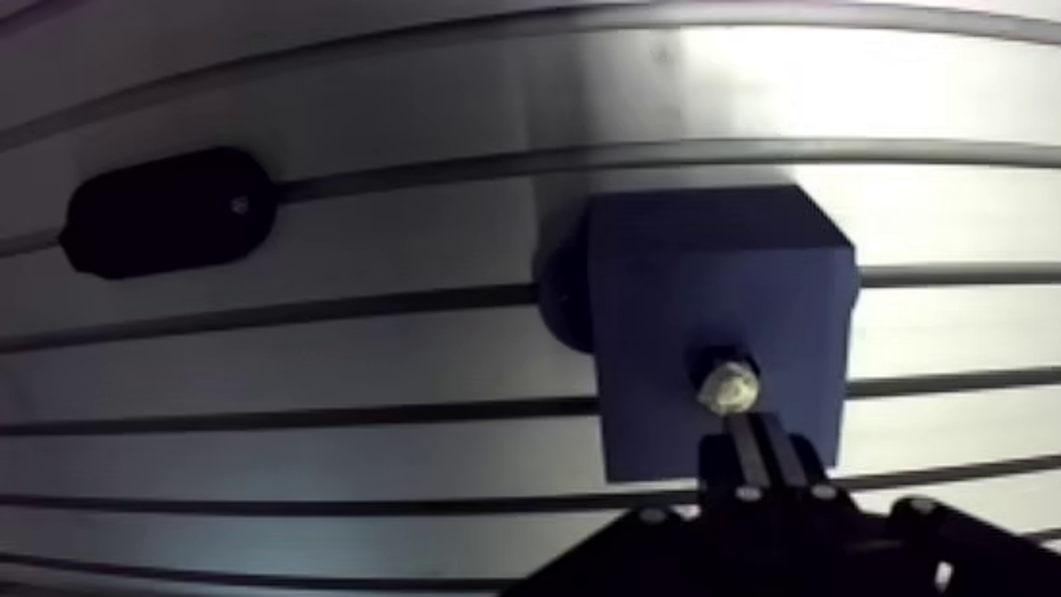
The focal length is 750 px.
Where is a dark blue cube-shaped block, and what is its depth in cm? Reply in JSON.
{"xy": [723, 265], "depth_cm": 19.9}
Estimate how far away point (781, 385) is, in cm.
21.5
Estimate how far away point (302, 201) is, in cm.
25.8
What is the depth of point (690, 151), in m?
0.258
